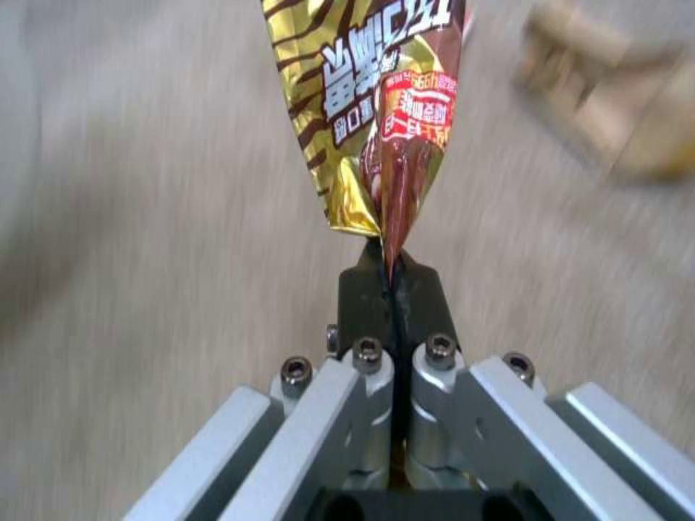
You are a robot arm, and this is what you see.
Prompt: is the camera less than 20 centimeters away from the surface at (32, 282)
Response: No

